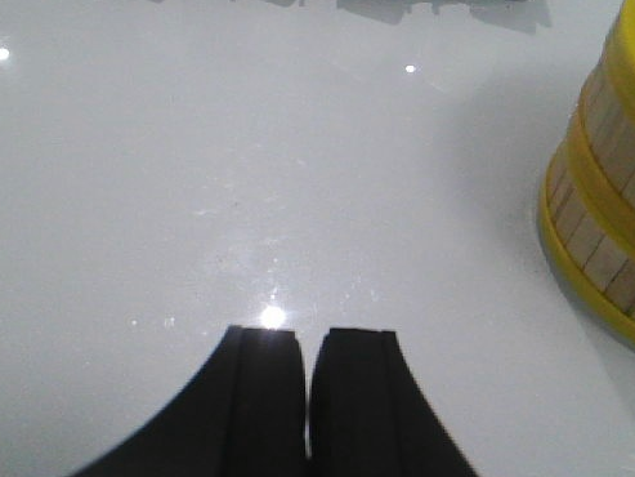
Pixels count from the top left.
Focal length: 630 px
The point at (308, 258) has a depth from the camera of 39 centimeters.
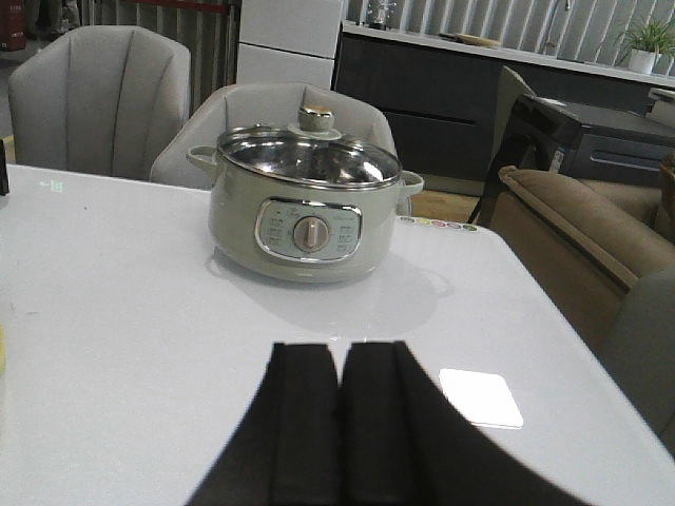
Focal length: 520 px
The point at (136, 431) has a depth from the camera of 40 centimeters.
